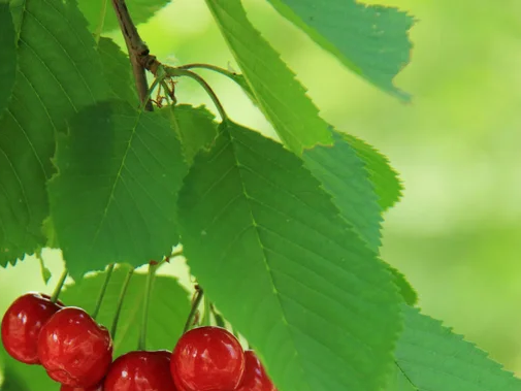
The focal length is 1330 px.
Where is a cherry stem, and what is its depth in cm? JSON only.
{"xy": [147, 306], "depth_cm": 39.0}
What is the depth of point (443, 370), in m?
0.379
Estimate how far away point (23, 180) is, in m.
0.360
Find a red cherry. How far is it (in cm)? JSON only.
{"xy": [74, 348], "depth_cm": 37.0}
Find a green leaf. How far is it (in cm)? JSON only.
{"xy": [291, 281], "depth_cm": 32.6}
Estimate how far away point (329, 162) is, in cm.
37.8
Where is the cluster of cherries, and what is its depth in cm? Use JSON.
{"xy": [135, 371], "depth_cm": 36.9}
